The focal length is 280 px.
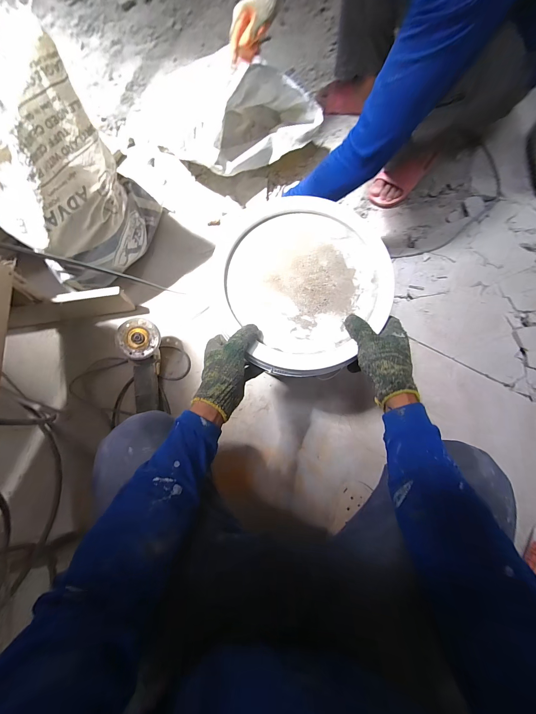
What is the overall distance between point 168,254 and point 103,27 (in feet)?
3.241

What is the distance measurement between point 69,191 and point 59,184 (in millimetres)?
19

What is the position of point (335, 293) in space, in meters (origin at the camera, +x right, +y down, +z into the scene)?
(0.114, -0.107, 0.465)

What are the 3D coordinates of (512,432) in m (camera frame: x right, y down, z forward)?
(0.663, 0.204, 0.746)

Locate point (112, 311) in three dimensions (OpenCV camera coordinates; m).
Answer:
(-0.439, -0.129, 0.776)

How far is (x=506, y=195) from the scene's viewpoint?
854 mm

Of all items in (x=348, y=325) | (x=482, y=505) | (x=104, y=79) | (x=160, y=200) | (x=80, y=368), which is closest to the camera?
(x=482, y=505)

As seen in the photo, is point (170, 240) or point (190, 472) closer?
point (190, 472)

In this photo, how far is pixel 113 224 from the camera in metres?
0.658

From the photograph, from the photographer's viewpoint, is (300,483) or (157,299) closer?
(300,483)

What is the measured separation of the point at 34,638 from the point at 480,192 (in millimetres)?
1300

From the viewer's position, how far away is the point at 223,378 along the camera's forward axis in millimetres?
389

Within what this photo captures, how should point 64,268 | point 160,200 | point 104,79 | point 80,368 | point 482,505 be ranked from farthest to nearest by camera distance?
point 104,79
point 160,200
point 80,368
point 64,268
point 482,505

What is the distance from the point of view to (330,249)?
48.0 cm

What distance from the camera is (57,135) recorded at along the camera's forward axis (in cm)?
50.3

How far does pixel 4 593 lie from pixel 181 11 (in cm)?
180.0

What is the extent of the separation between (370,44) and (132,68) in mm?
814

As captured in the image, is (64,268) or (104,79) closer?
(64,268)

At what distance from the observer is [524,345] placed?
775 mm

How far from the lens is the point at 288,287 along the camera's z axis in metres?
0.467

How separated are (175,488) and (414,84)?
2.390ft

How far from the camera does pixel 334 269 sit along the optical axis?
47.2 centimetres

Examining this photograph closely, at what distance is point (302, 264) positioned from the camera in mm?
474
